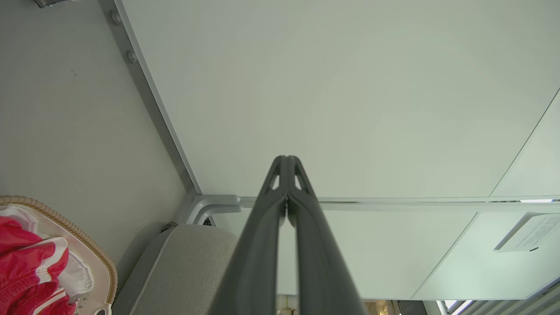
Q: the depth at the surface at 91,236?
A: It's roughly 18.7 inches from the lens.
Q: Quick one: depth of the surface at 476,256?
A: That's 37.3 inches.
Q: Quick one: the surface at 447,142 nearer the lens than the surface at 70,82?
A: no
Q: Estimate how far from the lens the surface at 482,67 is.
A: It's 18.0 inches away.
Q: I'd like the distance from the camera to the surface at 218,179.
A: Estimated at 31.9 inches.
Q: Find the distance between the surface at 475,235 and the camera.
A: I'd estimate 33.4 inches.
